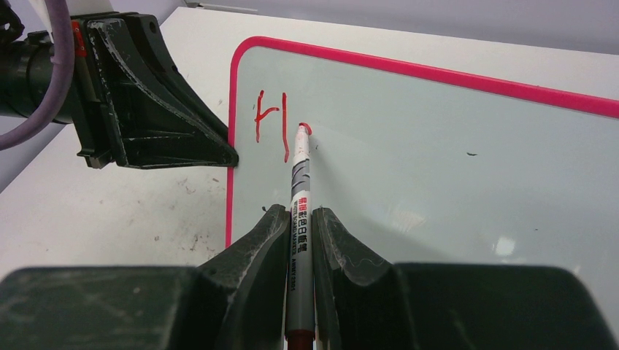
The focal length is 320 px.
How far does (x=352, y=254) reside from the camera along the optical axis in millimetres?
87

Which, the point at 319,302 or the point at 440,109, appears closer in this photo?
the point at 319,302

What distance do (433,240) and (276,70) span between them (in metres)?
0.134

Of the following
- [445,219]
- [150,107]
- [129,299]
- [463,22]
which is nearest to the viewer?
[129,299]

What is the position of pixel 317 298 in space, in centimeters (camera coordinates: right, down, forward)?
(0.3, 4.0, 10.1)

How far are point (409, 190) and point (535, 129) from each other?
0.062 m

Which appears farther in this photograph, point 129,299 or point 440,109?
point 440,109

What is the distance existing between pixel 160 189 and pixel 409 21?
18.83 inches

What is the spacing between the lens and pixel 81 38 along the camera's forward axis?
0.602 feet

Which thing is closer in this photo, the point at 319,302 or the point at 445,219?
the point at 319,302

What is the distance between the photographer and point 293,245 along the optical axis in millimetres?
118

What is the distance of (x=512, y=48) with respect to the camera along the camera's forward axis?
1.460 ft

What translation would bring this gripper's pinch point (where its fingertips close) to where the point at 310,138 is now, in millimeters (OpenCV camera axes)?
(5, -40, 43)

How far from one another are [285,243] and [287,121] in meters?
0.104

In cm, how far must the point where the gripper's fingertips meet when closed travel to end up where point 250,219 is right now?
10.2

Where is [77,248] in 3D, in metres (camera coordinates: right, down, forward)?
(-0.328, 0.106, 0.448)

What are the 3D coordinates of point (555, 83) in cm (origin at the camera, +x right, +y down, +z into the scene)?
(31.7, -11.7, 39.9)

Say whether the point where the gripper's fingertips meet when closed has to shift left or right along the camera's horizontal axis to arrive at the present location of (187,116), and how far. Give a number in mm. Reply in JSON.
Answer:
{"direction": "left", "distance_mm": 80}

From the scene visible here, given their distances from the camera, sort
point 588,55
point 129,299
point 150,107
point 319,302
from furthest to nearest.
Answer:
point 588,55 → point 150,107 → point 319,302 → point 129,299

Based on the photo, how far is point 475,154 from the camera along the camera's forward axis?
5.78 inches

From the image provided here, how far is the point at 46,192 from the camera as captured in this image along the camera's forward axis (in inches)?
20.61

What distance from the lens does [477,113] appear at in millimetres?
142

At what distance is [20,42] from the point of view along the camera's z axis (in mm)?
214

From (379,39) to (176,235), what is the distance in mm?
436

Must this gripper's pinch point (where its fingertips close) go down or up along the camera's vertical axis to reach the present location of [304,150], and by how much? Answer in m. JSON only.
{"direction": "up", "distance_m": 0.031}

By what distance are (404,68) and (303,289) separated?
11.3 cm

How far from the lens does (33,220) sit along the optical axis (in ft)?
1.635
